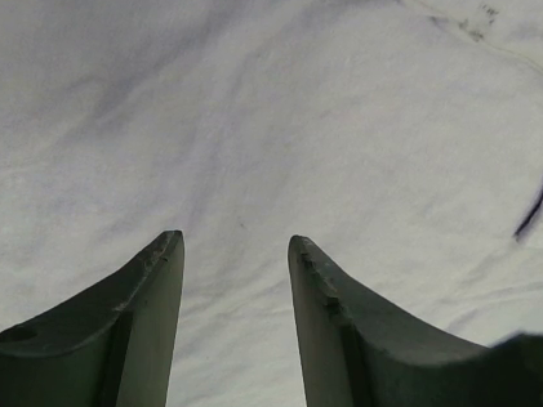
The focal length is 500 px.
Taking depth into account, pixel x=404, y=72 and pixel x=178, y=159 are 11 centimetres apart.
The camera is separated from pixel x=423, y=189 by 27 centimetres.
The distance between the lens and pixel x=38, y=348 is 6 centimetres.
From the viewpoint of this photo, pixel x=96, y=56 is 17 centimetres away.
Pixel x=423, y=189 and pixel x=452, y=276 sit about 8 centimetres from each other.
